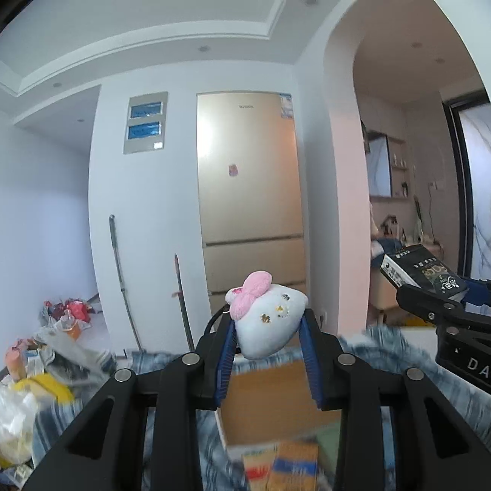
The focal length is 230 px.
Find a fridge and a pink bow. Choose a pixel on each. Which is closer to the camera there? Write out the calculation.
Fridge: pixel (250, 205), depth ≈ 112.4 cm
Pink bow: pixel (257, 283), depth ≈ 11.3 cm
Comparison: 11.3 < 112.4
Closer to the camera: pink bow
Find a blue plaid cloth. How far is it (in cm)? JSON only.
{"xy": [382, 346], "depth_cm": 44.3}
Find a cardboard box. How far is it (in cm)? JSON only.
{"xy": [269, 406], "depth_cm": 35.8}
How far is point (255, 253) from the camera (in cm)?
116.1
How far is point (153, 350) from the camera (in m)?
1.60
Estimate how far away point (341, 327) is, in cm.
143.8
